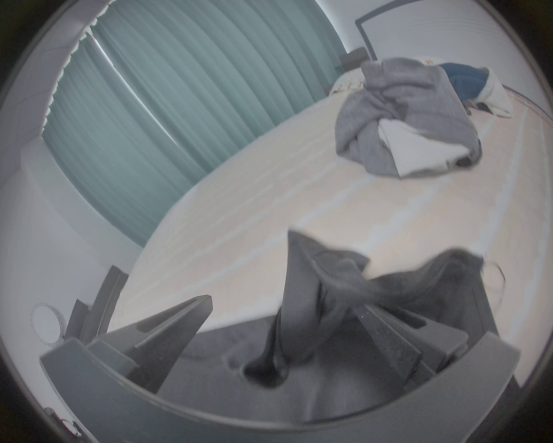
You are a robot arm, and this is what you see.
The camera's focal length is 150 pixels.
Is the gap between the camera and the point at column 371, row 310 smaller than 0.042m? No.
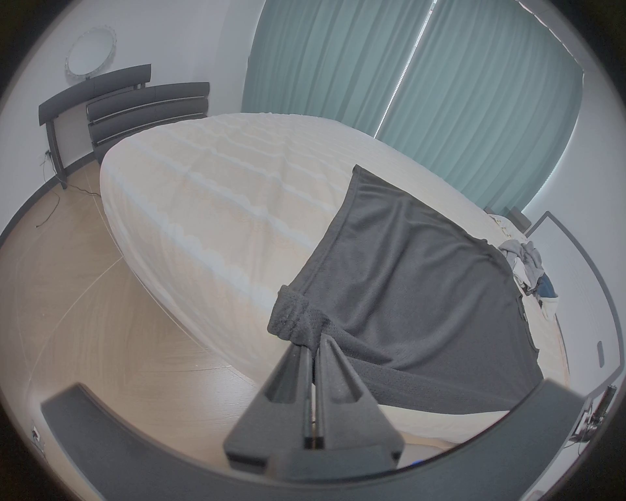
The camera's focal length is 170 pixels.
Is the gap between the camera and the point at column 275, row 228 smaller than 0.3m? Yes.
